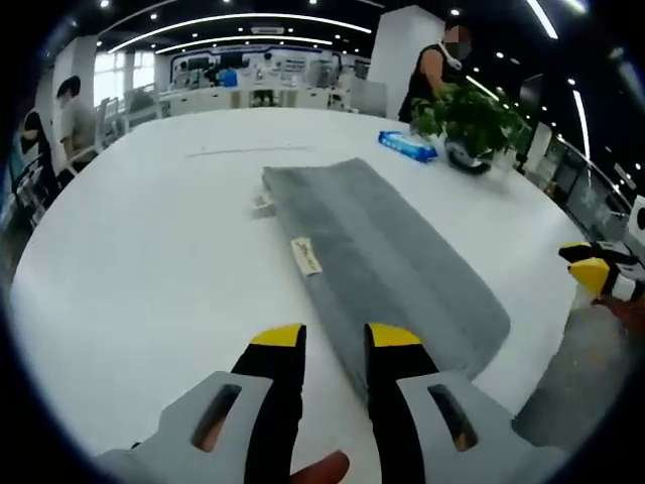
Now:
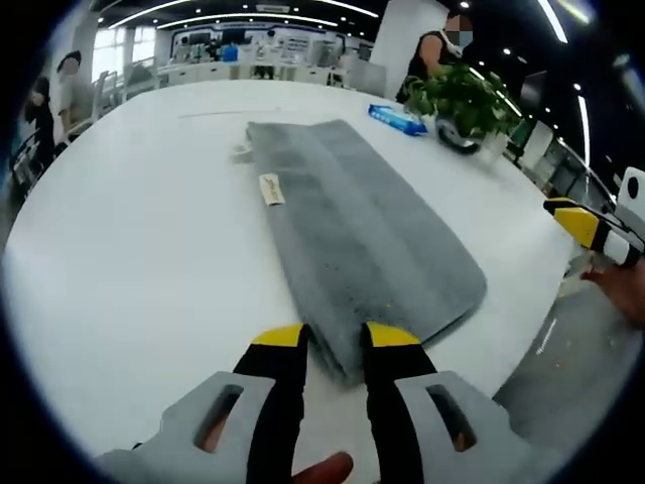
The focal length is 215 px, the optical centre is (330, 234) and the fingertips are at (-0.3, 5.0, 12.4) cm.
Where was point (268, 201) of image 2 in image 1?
[304, 269]
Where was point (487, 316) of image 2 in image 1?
[508, 351]
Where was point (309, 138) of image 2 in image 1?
[329, 181]
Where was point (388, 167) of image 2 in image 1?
[407, 207]
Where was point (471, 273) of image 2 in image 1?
[495, 314]
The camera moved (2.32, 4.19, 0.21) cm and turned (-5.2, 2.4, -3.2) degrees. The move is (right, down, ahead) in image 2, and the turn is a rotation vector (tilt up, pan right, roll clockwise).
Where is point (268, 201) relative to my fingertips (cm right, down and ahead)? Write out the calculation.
In image 1: (304, 269)
Lens distortion: small
Corrected for the turn = (304, 269) rotated by (5.2, -2.4, 3.2) degrees = (294, 248)
Parallax in y = 248 − 201 = 47 px
Pixels from centre = 248 − 234 = 14 px
Depth = (focal length × move down − pixels from centre × move ahead) / parallax = (215 × 4.19 − 14 × 0.21) / 47 = (900.85 − 2.94) / 47 = 897.91 / 47 = 19.1 cm
Right of the camera ≈ -5.7 cm
Down from the camera ≈ -3.1 cm
From the fingertips = (right, down, depth) − fingertips = (-5.7, -3.1, 19.1) − (-0.3, 5.0, 12.4) = (-5.4, -8.1, 6.7) cm
Would closing now pinch that exact spot? no
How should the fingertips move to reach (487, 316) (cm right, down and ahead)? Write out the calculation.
In image 1: (508, 351)
Lens distortion: too large to triangulate
Depth by eye ≈ 16.3 cm
Right of the camera ≈ 16.0 cm
Down from the camera ≈ 8.3 cm
From the fingertips = (right, down, depth) − fingertips = (16.0, 8.3, 16.3) − (-0.3, 5.0, 12.4) = (16.3, 3.3, 3.9) cm
Would closing now pinch that exact spot? no
